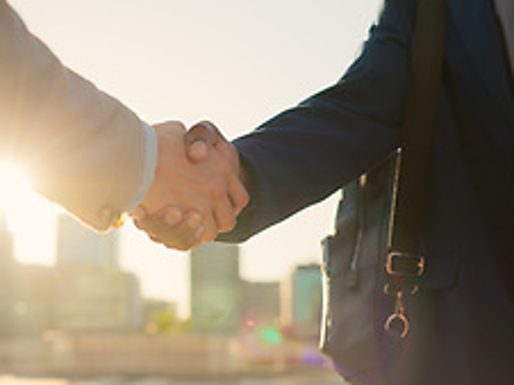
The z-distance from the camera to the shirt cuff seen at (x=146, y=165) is 133.0 centimeters.
